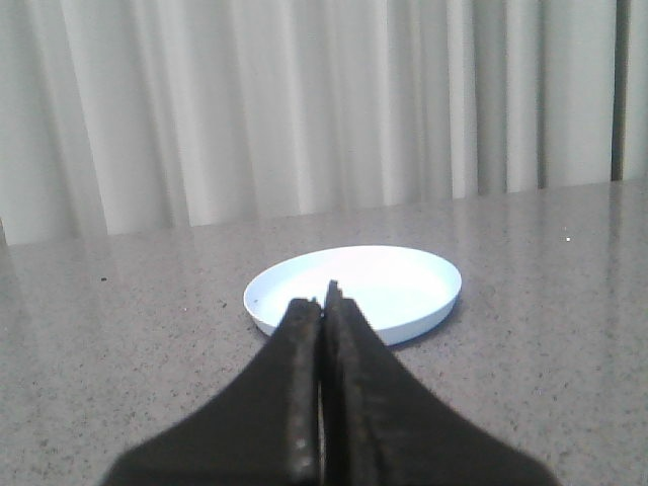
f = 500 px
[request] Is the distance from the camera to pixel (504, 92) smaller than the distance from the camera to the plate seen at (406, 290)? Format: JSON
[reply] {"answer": false}
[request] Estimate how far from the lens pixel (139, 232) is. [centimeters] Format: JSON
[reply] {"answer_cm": 77.7}
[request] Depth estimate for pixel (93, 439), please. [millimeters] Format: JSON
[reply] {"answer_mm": 291}
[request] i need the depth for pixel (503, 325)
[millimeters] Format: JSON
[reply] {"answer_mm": 372}
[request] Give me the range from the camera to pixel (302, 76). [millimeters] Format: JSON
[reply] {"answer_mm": 717}
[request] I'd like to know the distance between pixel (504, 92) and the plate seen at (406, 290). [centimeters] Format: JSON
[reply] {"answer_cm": 44.7}
